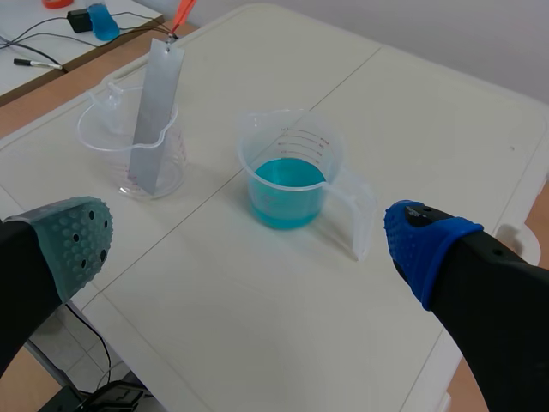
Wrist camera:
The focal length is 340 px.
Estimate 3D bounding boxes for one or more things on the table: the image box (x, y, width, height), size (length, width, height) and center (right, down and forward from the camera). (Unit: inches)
- empty clear plastic beaker: [77, 83, 109, 115], [4.2, 3.0, 3.3], [-5.5, -2.3, 13.7] in
- measuring cup with blue liquid: [238, 110, 139, 150], [5.2, 3.5, 3.2], [0.9, -0.6, 12.4] in

